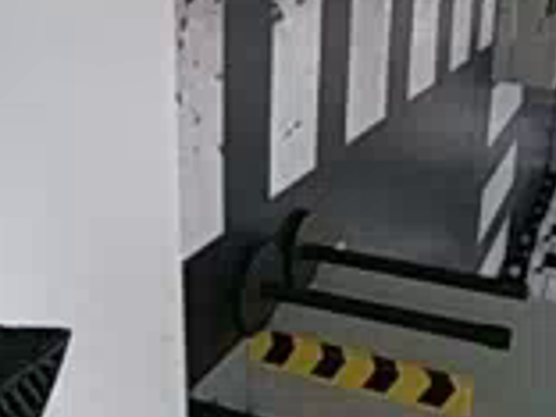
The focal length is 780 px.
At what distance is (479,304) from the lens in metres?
3.182

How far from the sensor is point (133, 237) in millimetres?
687

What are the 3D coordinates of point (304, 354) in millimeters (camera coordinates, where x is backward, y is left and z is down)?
(-2729, -99, 497)

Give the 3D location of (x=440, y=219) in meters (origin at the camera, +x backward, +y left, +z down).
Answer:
(-5.468, -1.160, 0.072)

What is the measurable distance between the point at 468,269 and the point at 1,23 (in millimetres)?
6844

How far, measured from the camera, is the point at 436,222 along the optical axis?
540.0cm

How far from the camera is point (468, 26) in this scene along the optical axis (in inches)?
209.64

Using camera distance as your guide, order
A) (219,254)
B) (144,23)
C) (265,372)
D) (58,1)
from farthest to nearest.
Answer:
(265,372)
(219,254)
(144,23)
(58,1)

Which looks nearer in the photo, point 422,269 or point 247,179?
point 247,179

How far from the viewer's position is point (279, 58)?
2.627 m

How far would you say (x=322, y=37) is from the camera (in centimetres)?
293.9

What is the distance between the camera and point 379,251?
4.189 metres

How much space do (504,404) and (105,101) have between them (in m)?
2.222

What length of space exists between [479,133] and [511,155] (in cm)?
209.4

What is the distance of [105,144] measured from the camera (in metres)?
0.628

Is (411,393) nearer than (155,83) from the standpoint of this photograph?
No

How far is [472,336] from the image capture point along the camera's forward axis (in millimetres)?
2417

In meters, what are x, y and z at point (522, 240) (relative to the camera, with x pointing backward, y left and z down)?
(-9.769, -3.135, 0.409)

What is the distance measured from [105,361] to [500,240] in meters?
8.362

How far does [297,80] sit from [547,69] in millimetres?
4395

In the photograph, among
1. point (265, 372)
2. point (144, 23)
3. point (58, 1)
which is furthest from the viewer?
point (265, 372)

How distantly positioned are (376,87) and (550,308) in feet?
4.272
